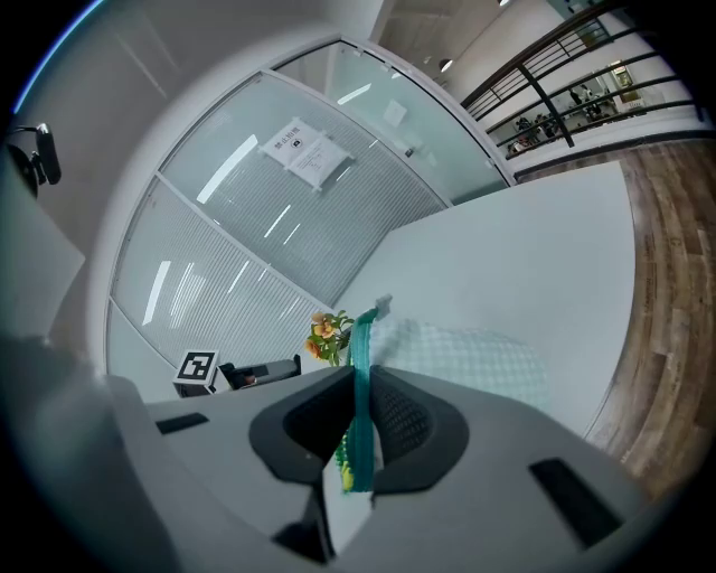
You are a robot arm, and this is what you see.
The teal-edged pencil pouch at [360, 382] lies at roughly 99 millimetres from the camera.
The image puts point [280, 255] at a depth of 919 millimetres.
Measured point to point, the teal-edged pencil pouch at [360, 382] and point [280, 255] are 974 millimetres apart.
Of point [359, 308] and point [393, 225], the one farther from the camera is point [393, 225].
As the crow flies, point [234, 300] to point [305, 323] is 461 millimetres.
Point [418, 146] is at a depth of 1555 millimetres.
